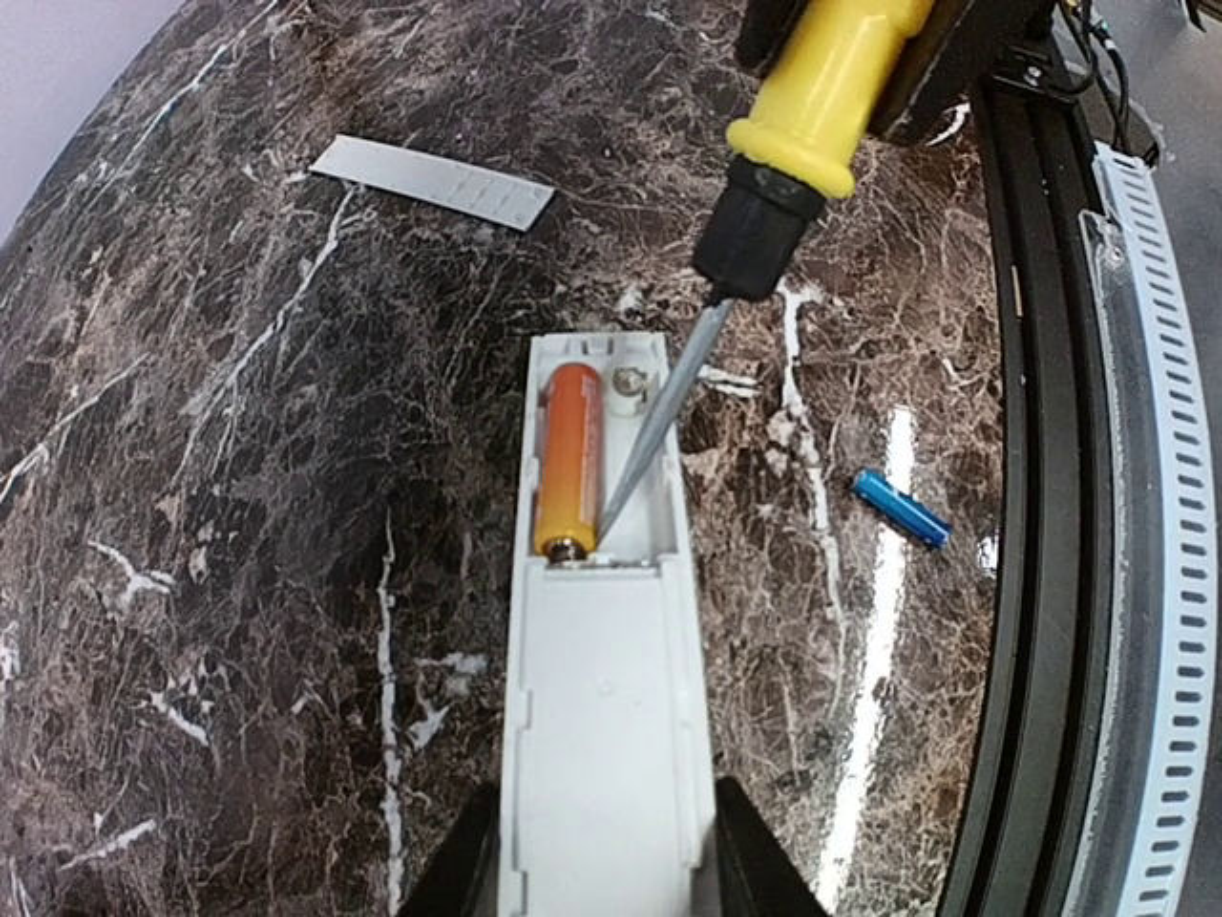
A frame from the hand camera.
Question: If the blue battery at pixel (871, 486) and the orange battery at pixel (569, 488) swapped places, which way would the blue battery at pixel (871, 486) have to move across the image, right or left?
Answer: left

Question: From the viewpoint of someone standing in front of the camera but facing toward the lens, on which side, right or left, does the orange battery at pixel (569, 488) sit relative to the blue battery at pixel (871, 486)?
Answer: right

